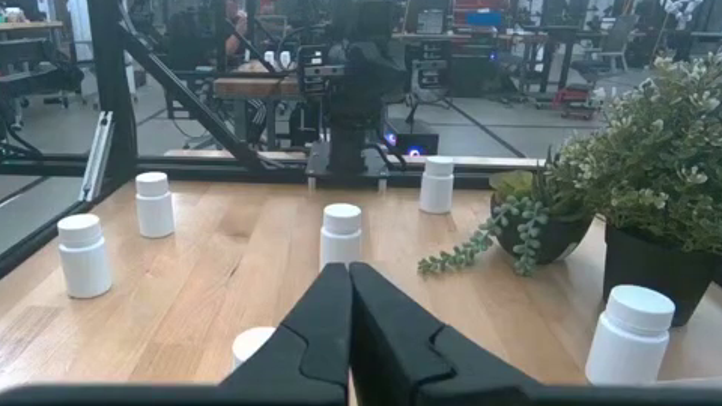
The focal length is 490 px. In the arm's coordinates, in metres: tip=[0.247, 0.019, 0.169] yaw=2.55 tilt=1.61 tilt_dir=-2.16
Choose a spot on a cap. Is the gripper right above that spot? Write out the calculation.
Cap: at (638, 310)
Where the gripper would land: below the picture
Error right in the picture: about 0.212 m
Error up in the picture: about 0.181 m
Picture right, in the arm's axes = (cos(yaw), sin(yaw)) = (cos(2.55), sin(2.55)) = (-0.830, 0.558)
Picture up, in the arm's axes = (-sin(yaw), cos(yaw)) = (-0.558, -0.830)
Move = error right * picture right + error up * picture up = 0.212 * (-0.830, 0.558) + 0.181 * (-0.558, -0.830) = (-0.277, -0.032) m
Goal = tip + move = (0.247, 0.019) + (-0.277, -0.032) = (-0.030, -0.013) m
Distance to move = sqrt((-0.277)^2 + (-0.032)^2) = 0.279 m
Lined up (within 0.02 m)? 0.279 >= 0.02, so no
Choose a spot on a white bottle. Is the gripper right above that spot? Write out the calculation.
White bottle: at (629, 346)
Where the gripper would land: below the picture
Error right in the picture: about 0.210 m
Error up in the picture: about 0.179 m
Picture right, in the arm's axes = (cos(yaw), sin(yaw)) = (cos(2.55), sin(2.55)) = (-0.830, 0.558)
Picture up, in the arm's axes = (-sin(yaw), cos(yaw)) = (-0.558, -0.830)
Move = error right * picture right + error up * picture up = 0.210 * (-0.830, 0.558) + 0.179 * (-0.558, -0.830) = (-0.274, -0.031) m
Goal = tip + move = (0.247, 0.019) + (-0.274, -0.031) = (-0.027, -0.012) m
Distance to move = sqrt((-0.274)^2 + (-0.031)^2) = 0.276 m
Lined up (within 0.02 m)? 0.276 >= 0.02, so no
